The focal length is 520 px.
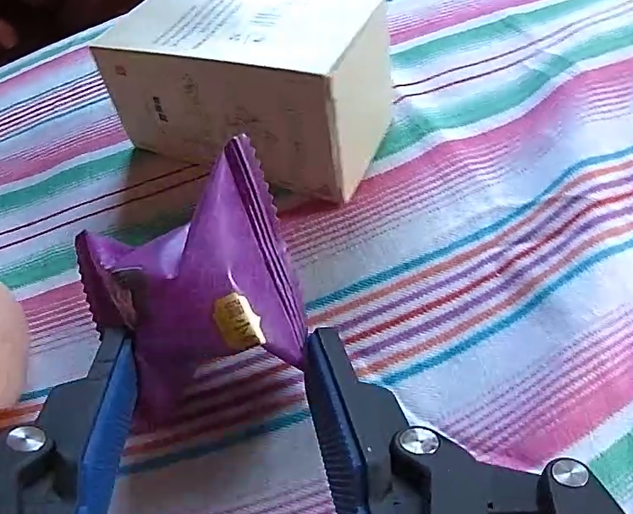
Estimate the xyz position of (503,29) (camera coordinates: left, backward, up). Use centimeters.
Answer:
(-9.4, -22.2, 10.5)

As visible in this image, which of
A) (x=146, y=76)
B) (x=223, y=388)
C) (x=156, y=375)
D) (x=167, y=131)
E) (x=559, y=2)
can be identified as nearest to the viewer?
(x=156, y=375)

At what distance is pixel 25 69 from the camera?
10.59 inches

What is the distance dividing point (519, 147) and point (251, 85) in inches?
3.82

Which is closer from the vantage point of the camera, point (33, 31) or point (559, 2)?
point (559, 2)

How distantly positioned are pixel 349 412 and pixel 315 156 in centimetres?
9.0

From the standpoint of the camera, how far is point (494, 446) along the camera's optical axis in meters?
0.116

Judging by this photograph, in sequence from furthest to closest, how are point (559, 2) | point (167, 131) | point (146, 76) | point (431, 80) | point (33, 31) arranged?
point (33, 31) > point (559, 2) > point (431, 80) > point (167, 131) > point (146, 76)

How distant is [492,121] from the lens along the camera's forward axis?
18.5cm

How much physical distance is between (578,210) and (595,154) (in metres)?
0.029

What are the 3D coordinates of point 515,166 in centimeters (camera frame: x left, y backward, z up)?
(-7.0, -17.0, 2.9)

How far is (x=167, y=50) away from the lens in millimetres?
153

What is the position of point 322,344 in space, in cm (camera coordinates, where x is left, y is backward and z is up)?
(-0.2, -11.1, -1.9)

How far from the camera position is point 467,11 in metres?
0.235

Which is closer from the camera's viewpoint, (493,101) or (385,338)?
(385,338)

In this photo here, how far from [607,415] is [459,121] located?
0.119m

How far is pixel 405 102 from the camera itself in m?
0.198

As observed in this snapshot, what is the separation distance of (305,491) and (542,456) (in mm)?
58

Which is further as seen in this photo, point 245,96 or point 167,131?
point 167,131

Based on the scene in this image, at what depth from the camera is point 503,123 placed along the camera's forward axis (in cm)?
18.4

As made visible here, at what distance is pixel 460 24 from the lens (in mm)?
229

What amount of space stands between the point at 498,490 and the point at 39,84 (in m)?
0.290

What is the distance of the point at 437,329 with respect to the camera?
0.140 m
